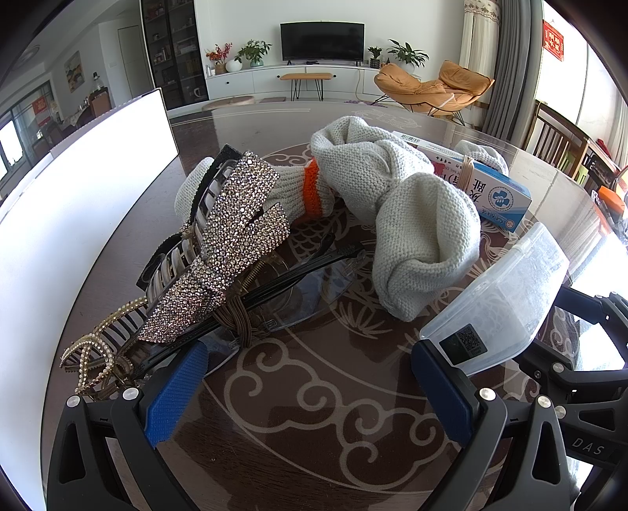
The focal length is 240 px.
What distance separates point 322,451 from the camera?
8.6cm

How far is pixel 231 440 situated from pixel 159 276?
0.081m

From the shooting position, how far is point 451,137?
292 mm

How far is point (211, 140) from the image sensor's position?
284 mm

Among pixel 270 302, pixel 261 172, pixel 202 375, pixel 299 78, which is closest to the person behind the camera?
pixel 261 172

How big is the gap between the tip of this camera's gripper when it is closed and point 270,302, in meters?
0.028

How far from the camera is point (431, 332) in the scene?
98 mm

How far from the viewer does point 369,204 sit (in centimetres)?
10.3

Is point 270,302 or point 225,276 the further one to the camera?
point 270,302

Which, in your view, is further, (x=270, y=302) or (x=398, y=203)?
(x=270, y=302)

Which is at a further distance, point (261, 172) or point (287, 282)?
point (287, 282)

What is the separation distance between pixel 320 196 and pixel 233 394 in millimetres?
122

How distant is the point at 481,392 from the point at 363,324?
0.071 metres

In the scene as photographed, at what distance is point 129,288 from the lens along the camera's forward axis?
14.1 centimetres

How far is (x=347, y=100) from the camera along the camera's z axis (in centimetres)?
204.5

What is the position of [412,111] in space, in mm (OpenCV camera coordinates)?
(702, -1081, 1254)

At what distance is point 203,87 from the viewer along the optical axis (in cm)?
204.7

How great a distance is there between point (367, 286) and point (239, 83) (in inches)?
114.99

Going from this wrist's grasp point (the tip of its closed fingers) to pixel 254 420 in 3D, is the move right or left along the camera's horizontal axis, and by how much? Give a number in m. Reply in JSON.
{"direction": "left", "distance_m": 0.025}

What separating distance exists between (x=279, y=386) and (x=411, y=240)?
8.7 centimetres

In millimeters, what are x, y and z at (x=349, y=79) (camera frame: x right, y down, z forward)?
(410, -1950, 1854)

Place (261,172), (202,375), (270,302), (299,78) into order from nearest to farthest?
(261,172), (202,375), (270,302), (299,78)

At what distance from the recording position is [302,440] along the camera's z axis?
8.9cm

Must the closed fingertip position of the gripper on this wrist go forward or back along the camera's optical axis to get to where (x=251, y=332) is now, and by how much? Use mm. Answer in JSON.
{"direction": "back", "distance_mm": 26}

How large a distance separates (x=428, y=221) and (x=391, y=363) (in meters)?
0.071

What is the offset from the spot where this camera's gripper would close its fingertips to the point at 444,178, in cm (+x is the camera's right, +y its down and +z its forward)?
(11.6, -11.4, 4.0)

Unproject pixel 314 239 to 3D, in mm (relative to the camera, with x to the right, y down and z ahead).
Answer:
(4, -21, 160)
